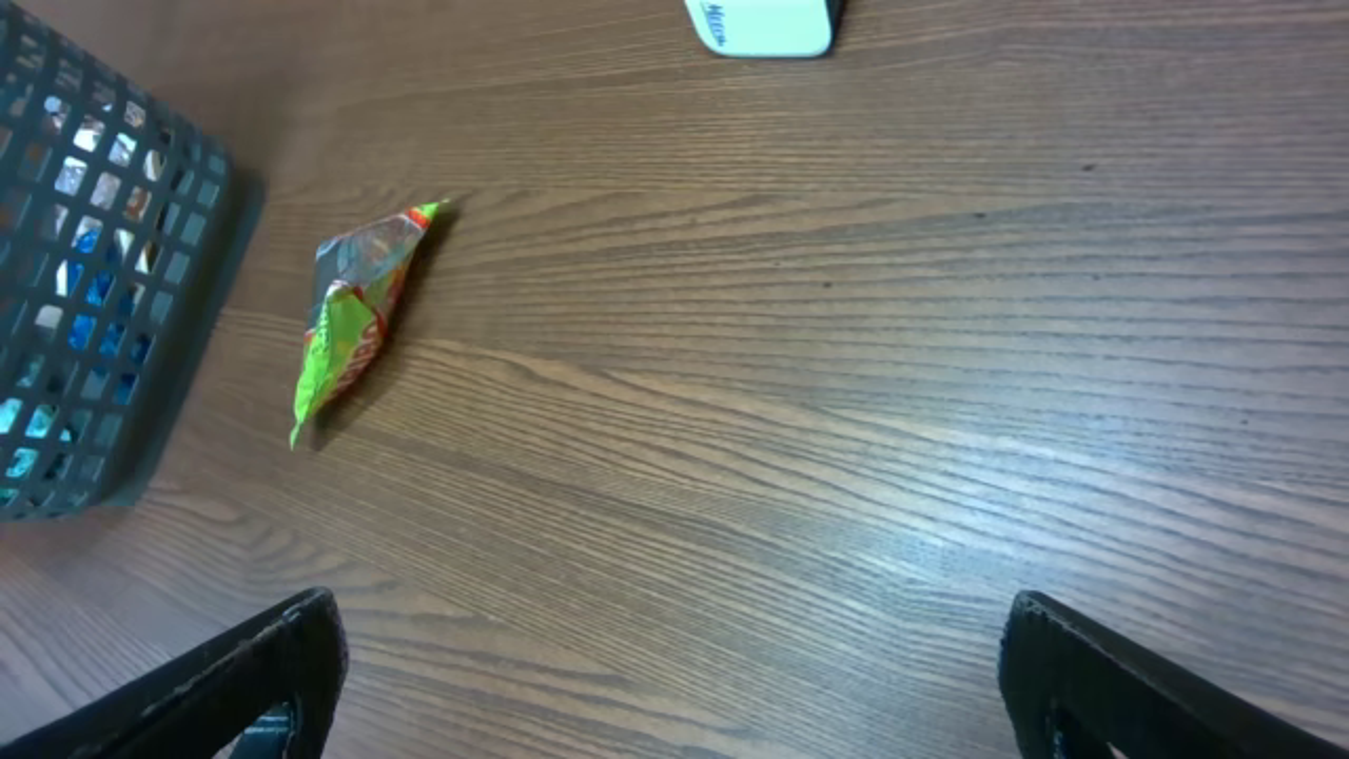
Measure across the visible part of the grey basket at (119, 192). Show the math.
Physical span ≈ 35.6 cm
Opposite edges: (121, 76), (121, 502)
Span in the image = 502 − 76 = 426 px
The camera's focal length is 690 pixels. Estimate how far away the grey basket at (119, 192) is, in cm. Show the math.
Distance from the camera = focal length × physical span / span in the image = 690 × 35.6 / 426 = 57.7 cm
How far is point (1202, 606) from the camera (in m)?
0.269
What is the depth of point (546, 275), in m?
0.466
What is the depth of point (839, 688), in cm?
32.0
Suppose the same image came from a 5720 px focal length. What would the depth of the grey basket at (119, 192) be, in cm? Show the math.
Distance from the camera = focal length × physical span / span in the image = 5720 × 35.6 / 426 = 478.0 cm
